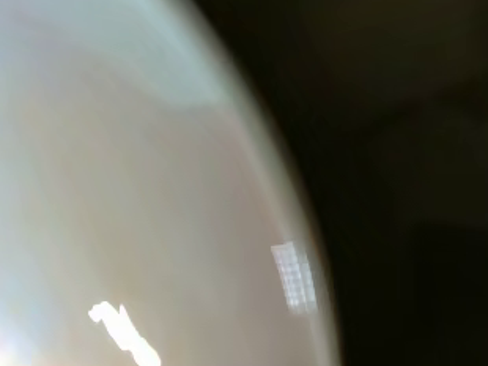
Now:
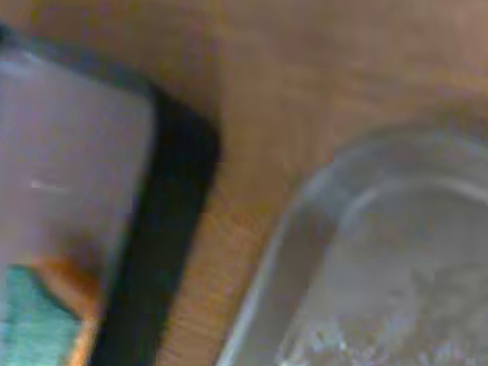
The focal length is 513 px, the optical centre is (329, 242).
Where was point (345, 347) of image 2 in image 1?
out of view
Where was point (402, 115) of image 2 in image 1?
out of view
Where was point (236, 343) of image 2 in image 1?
out of view
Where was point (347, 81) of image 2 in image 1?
out of view
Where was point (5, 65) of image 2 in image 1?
out of view
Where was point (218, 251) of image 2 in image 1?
out of view
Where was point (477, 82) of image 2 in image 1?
out of view
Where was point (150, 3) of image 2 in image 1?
out of view
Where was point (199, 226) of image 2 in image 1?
out of view
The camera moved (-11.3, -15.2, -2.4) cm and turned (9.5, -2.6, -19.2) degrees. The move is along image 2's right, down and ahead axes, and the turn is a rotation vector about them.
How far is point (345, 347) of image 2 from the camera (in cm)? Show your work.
Match in image 1: out of view, so can't triangulate
Depth by eye ≈ 17.7 cm
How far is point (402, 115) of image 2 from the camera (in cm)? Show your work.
Match in image 1: out of view, so can't triangulate
Depth by eye ≈ 17.5 cm
